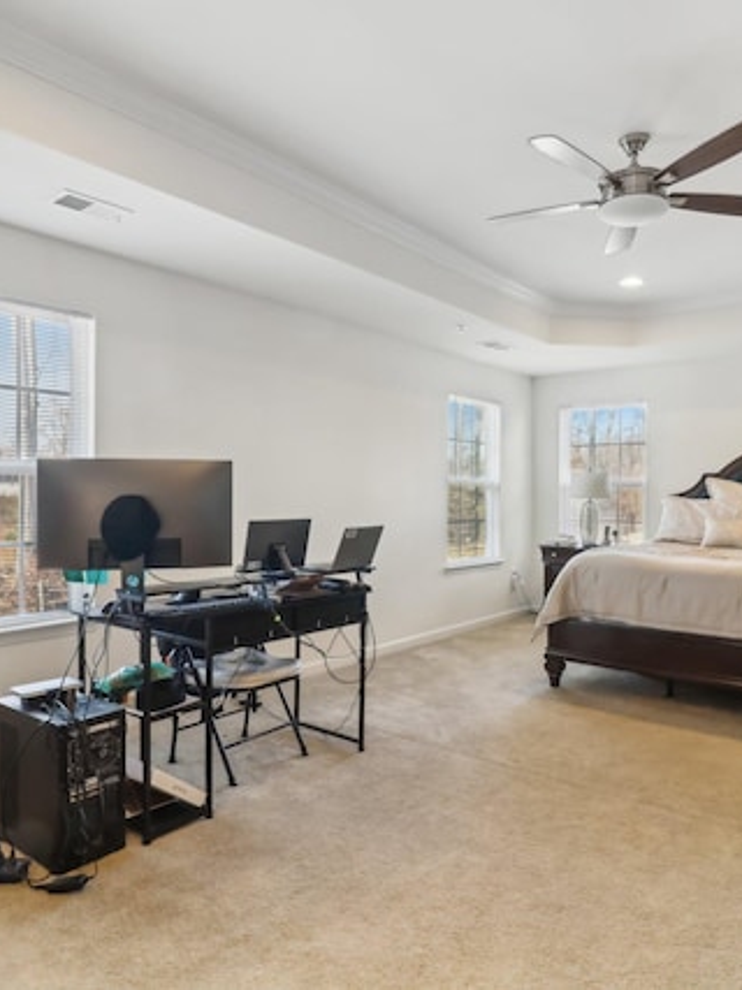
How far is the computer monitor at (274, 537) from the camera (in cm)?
331.1
